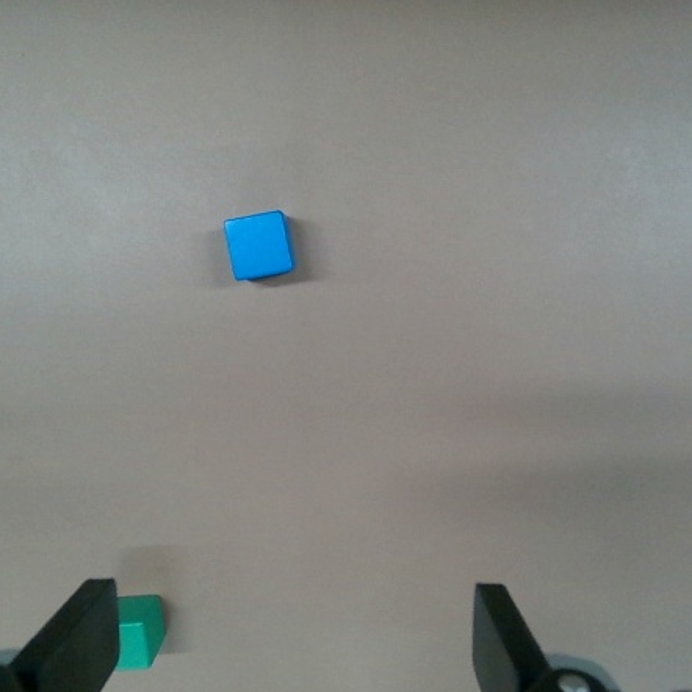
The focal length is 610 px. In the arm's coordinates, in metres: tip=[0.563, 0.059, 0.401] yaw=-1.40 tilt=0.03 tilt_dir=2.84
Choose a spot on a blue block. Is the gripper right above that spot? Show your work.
Blue block: pixel (260, 249)
Where the gripper would land: (332, 379)
Offset right in the picture ≈ -0.057 m
Offset up in the picture ≈ 0.115 m
Picture right, in the arm's axes = (cos(yaw), sin(yaw)) = (cos(-1.40), sin(-1.40)) = (0.170, -0.985)
Picture up, in the arm's axes = (-sin(yaw), cos(yaw)) = (0.985, 0.170)
Move = offset right × picture right + offset up × picture up = -0.057 × (0.170, -0.985) + 0.115 × (0.985, 0.170) = (0.104, 0.076) m
Target = tip + move = (0.563, 0.059) + (0.104, 0.076) = (0.667, 0.135) m
Distance to move = √(0.104² + 0.076²) = 0.129 m
Lined up (within 0.02 m)? 0.129 ≥ 0.02, so no
